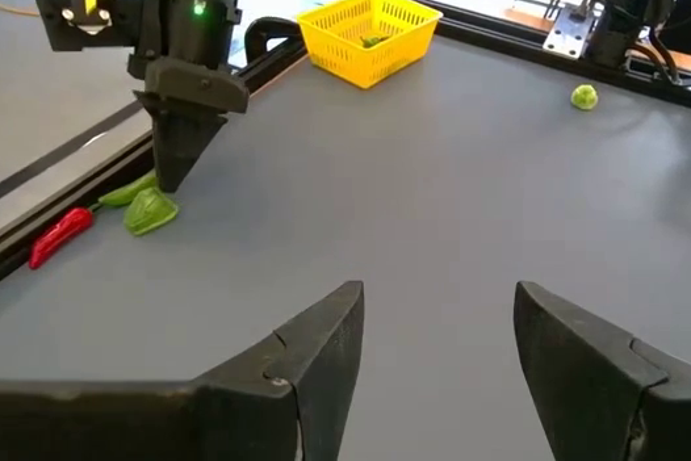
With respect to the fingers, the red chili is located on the left.
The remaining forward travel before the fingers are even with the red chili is 20.5 centimeters.
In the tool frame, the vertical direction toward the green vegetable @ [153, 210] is down.
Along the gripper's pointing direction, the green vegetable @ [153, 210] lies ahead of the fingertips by 21.8 centimeters.
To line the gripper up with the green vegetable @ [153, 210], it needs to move 20.5 centimeters left.
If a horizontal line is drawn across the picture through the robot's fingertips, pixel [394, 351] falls below it.
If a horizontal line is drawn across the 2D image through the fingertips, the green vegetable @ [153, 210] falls above it.
